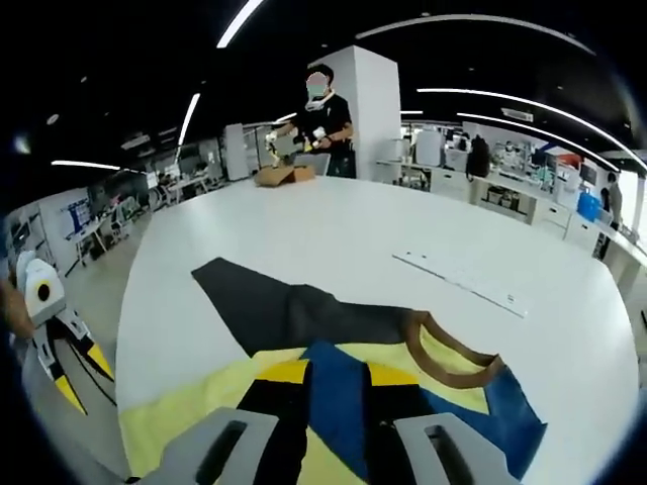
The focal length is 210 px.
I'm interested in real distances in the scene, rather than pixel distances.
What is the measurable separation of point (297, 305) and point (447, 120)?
22.266ft

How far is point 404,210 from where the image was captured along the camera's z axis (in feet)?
2.201

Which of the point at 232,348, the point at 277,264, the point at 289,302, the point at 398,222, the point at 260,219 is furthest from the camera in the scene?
the point at 260,219

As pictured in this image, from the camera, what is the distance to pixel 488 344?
21.4 cm

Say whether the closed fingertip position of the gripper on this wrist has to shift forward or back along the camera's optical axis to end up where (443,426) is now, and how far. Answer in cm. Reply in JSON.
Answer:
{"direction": "back", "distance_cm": 8.3}

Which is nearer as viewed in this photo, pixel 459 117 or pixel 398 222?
pixel 398 222

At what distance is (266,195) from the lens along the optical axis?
99.3 cm

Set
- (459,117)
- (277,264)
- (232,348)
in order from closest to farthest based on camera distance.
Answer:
1. (232,348)
2. (277,264)
3. (459,117)

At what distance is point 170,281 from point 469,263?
0.653 m

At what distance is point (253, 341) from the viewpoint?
0.256 metres

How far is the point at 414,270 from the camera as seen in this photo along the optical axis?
14.75 inches

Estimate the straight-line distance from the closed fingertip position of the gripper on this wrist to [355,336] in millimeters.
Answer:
126

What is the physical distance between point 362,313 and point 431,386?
134 mm

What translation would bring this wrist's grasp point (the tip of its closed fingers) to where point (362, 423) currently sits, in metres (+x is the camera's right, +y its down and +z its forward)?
(0.017, 0.093, 0.026)

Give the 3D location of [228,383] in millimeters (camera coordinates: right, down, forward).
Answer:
(-115, 137, 191)

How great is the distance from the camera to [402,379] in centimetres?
8.3

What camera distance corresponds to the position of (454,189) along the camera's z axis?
1.822 m

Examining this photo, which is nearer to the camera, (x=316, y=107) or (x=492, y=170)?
(x=316, y=107)

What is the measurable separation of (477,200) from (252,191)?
2.627 m

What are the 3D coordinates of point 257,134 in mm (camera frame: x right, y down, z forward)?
(-2082, -3544, 4973)

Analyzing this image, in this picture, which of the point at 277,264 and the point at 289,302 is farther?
the point at 277,264

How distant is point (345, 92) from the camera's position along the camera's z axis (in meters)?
2.144

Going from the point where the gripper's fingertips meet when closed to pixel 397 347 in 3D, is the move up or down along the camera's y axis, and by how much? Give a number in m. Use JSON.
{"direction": "down", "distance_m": 0.046}

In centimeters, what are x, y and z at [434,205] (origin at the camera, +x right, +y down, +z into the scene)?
(38.6, -21.0, 72.3)

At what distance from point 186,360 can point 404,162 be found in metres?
2.561

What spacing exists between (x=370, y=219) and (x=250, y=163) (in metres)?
5.798

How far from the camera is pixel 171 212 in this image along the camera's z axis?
1024 mm
